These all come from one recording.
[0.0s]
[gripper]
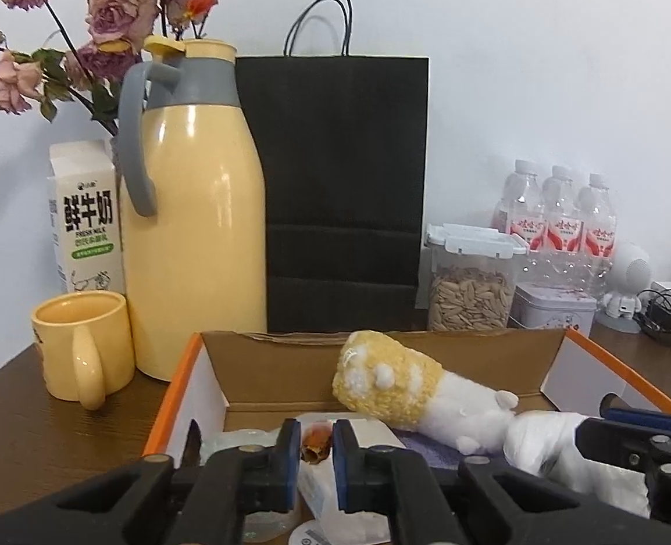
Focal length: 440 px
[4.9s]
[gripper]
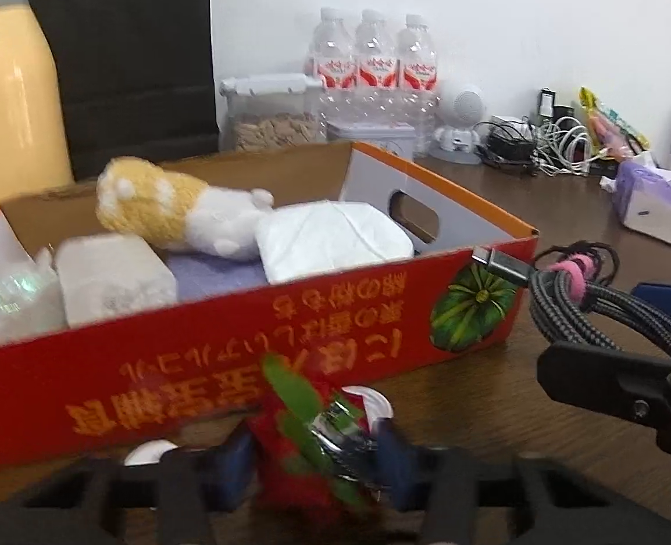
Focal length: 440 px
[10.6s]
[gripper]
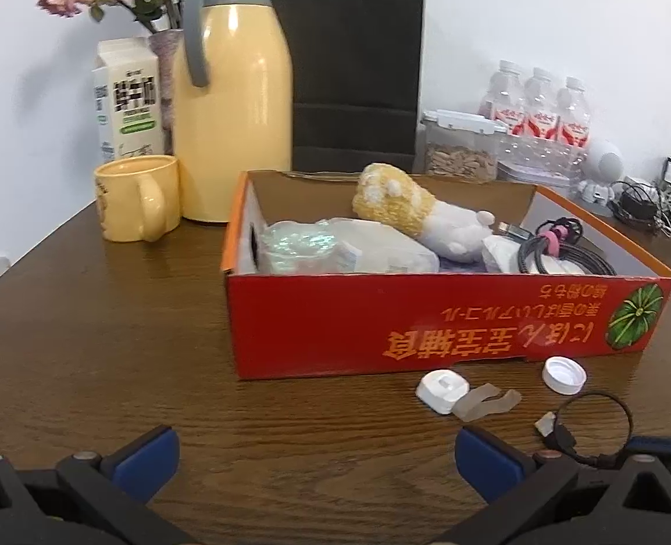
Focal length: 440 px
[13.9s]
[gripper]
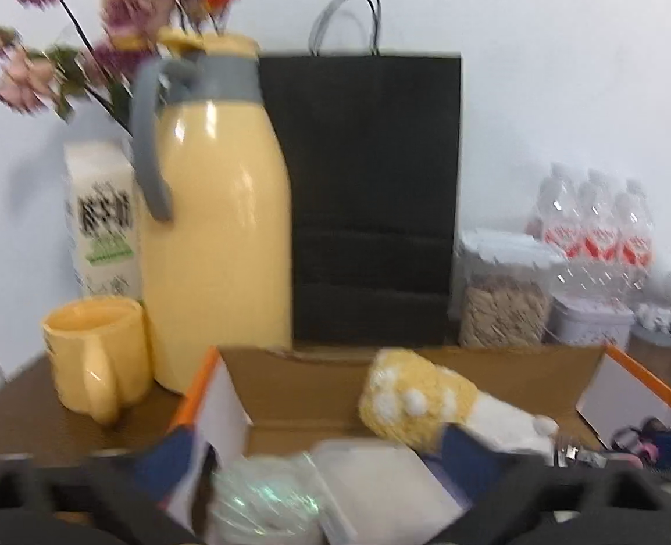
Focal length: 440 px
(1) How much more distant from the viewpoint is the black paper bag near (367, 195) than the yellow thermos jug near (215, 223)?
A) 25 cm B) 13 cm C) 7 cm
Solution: B)
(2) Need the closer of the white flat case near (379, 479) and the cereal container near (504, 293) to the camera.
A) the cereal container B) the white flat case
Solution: B)
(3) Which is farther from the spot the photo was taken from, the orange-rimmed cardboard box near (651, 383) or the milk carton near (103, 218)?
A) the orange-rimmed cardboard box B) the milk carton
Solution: B)
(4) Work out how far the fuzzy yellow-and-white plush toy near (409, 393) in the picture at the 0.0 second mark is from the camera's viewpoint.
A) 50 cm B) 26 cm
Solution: B)
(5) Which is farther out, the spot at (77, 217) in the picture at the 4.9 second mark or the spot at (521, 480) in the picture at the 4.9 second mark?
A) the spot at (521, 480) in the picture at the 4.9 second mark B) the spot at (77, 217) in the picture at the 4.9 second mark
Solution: B)
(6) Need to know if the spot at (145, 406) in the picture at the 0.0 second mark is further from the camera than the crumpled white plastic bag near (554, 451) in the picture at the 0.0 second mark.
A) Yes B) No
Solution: A)
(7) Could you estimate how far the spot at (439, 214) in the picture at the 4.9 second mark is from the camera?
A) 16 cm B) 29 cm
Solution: B)
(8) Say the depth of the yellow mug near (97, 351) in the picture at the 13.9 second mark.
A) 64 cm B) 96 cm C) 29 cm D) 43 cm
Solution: C)
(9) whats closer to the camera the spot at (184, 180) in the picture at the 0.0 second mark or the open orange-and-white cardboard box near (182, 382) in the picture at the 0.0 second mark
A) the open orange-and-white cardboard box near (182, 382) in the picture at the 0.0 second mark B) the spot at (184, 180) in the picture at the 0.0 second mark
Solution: A)
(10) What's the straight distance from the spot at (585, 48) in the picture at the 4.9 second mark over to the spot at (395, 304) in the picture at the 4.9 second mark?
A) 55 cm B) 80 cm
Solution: B)
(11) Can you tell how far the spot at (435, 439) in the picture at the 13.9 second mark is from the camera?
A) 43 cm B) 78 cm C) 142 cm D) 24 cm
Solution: D)
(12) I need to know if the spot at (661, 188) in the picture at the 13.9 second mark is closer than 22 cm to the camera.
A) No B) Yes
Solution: A)
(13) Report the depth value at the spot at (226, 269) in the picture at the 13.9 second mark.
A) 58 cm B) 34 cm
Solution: B)
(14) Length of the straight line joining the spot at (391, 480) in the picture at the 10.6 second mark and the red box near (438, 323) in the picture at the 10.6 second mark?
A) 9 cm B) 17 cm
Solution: A)
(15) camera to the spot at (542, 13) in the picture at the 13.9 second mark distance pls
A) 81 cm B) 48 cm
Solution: B)
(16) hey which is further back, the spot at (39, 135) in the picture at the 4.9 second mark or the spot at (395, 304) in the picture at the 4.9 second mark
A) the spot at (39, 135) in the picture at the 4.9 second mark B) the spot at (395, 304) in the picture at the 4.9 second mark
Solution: A)
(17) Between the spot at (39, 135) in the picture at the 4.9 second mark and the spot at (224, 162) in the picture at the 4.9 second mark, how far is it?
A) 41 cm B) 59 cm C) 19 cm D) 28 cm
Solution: C)
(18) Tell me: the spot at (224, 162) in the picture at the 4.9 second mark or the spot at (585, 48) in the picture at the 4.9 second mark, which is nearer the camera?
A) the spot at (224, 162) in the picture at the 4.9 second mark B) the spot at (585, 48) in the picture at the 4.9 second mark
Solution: A)
